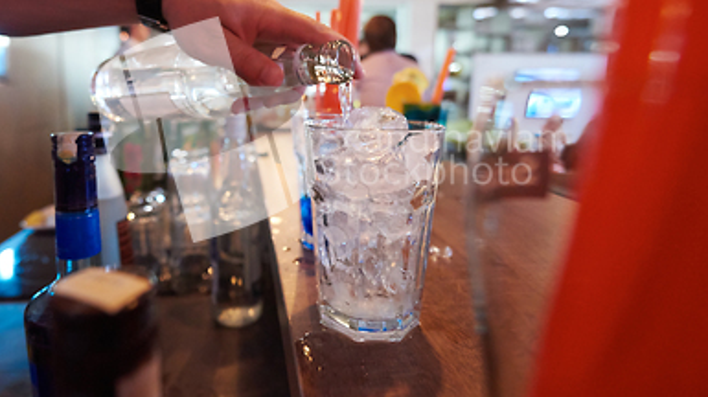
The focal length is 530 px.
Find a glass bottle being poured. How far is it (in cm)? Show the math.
Location: (208, 81)
Edge pixels: (91, 89), (354, 67)
Span in the image = sqrt((354 - 91)**2 + (89 - 67)**2) = 264 px
Physical span ~ 25.0 cm
Depth = focal length * physical span / span in the image = 530 * 25.0 / 264 = 50.2 cm
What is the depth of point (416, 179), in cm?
27.7
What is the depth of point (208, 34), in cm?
39.6
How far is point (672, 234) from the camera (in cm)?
13.6
